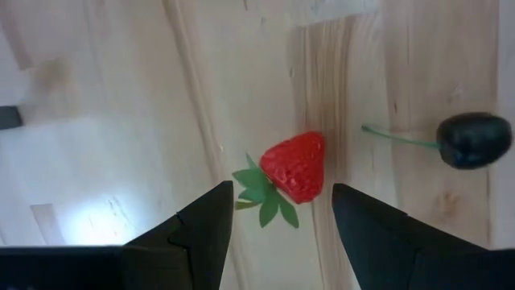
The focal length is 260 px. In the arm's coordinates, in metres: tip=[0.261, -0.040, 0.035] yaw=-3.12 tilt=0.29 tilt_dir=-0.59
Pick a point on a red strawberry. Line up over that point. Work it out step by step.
Red strawberry: at (294, 164)
Going straight down, the gripper lands at: (286, 187)
Error right in the picture ≈ 0.003 m
Error up in the picture ≈ 0.010 m
Picture right, in the arm's axes = (cos(yaw), sin(yaw)) = (cos(-3.12), sin(-3.12)) = (-1.000, -0.022)
Picture up, in the arm's axes = (-sin(yaw), cos(yaw)) = (0.022, -1.000)
Move = error right · picture right + error up · picture up = 0.003 · (-1.000, -0.022) + 0.010 · (0.022, -1.000) = (-0.003, -0.010) m
New position = tip + move = (0.261, -0.040) + (-0.003, -0.010) = (0.258, -0.050) m
Length of the move = √((-0.003)² + (-0.010)²) = 0.010 m
Lined up already (within 0.02 m)? 0.010 < 0.02, so yes
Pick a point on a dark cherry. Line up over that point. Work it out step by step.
Dark cherry: at (472, 138)
Going straight down, the gripper lands at: (286, 187)
Error right in the picture ≈ 0.073 m
Error up in the picture ≈ 0.022 m
Picture right, in the arm's axes = (cos(yaw), sin(yaw)) = (cos(-3.12), sin(-3.12)) = (-1.000, -0.022)
Picture up, in the arm's axes = (-sin(yaw), cos(yaw)) = (0.022, -1.000)
Move = error right · picture right + error up · picture up = 0.073 · (-1.000, -0.022) + 0.022 · (0.022, -1.000) = (-0.073, -0.024) m
New position = tip + move = (0.261, -0.040) + (-0.073, -0.024) = (0.188, -0.064) m
Length of the move = √((-0.073)² + (-0.024)²) = 0.077 m
Lined up already (within 0.02 m)? 0.077 ≥ 0.02, so no
